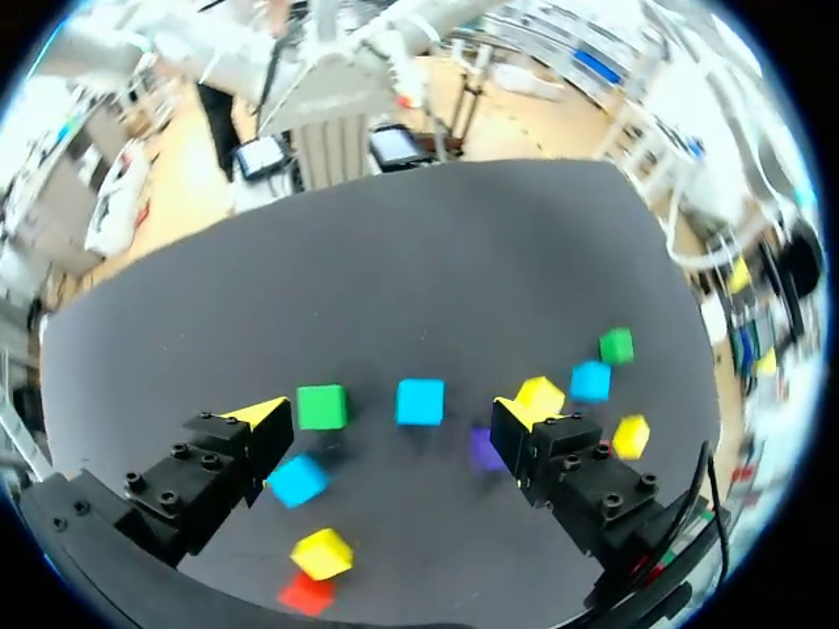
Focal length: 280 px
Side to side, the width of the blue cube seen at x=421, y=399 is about 3 centimeters.
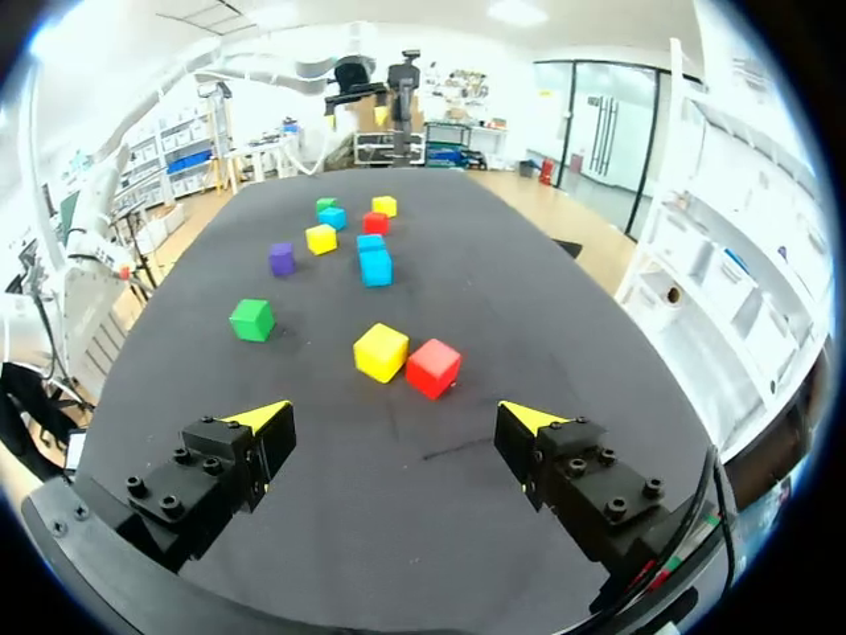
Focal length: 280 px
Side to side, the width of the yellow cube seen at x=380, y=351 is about 4 centimeters.
